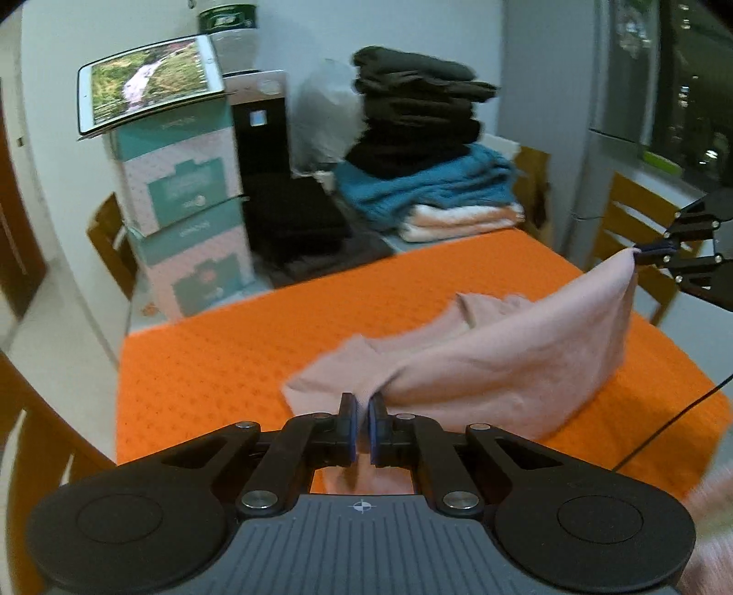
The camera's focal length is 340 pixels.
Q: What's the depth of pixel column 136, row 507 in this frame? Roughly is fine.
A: Approx. 5 centimetres
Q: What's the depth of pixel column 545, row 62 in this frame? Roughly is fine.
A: Approx. 96 centimetres
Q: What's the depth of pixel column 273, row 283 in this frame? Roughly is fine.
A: Approx. 53 centimetres
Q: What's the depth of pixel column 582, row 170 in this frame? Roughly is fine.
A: Approx. 106 centimetres
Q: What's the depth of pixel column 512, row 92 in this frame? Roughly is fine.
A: Approx. 118 centimetres
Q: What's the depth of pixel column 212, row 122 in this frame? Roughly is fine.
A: Approx. 37 centimetres
